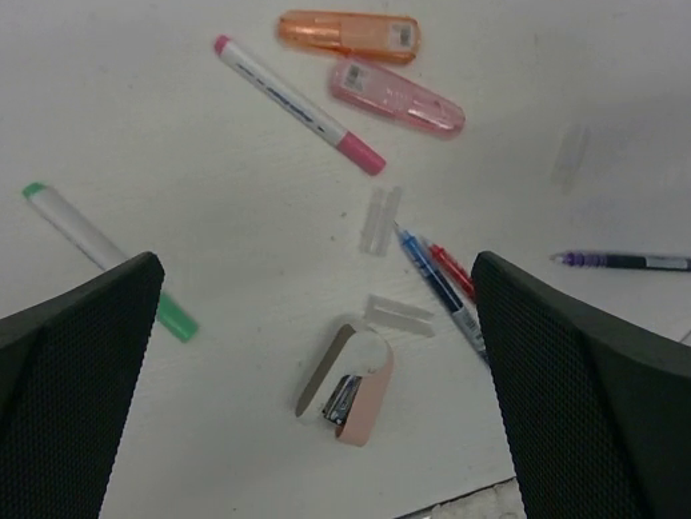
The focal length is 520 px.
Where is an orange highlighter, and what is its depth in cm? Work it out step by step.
Location: (348, 32)
Edges: (275, 29), (421, 42)
Apparent size = √((421 − 275)² + (42 − 29)²) = 147 px
Actual size ≈ 8.7 cm
Distance = focal length × actual size / apparent size = 520 × 8.7 / 147 = 30.8 cm
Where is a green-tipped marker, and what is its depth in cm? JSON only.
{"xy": [78, 230], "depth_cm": 28.8}
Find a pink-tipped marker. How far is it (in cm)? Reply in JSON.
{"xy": [298, 104], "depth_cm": 30.4}
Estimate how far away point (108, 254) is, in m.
0.291
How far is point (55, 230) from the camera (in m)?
0.290
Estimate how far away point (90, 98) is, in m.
0.295
